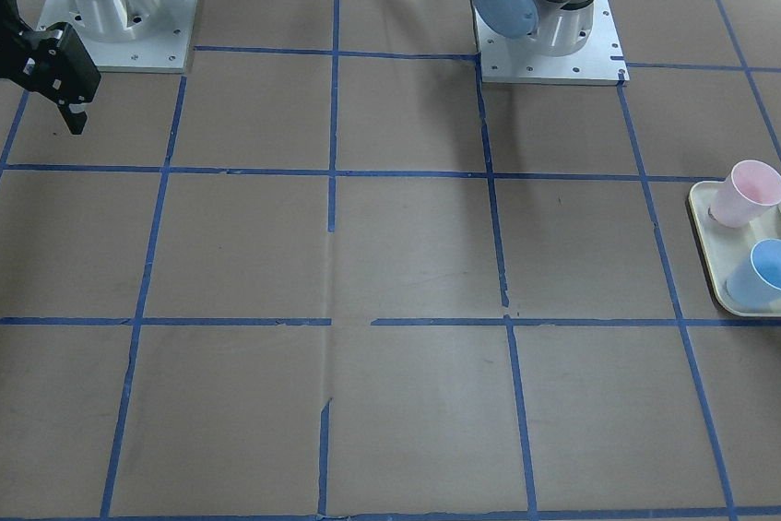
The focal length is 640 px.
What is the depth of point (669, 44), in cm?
114.7
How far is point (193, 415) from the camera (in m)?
0.79
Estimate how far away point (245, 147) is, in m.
0.99
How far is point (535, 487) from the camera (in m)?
0.76
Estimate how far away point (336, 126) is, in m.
1.01
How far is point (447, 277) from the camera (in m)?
0.89
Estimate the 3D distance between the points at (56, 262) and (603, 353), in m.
0.75
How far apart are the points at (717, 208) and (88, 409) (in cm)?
89.6
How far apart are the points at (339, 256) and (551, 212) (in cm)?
32.1
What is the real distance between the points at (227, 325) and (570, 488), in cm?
47.1
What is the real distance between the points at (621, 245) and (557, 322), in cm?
16.4
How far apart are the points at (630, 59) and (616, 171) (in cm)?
24.6
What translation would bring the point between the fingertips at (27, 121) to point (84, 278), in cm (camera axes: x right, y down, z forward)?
-9.4, 16.2, 31.0
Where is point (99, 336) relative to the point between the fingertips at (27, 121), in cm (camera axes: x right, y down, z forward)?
-5.8, 23.3, 27.4
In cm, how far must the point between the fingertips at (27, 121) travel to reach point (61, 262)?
37.1
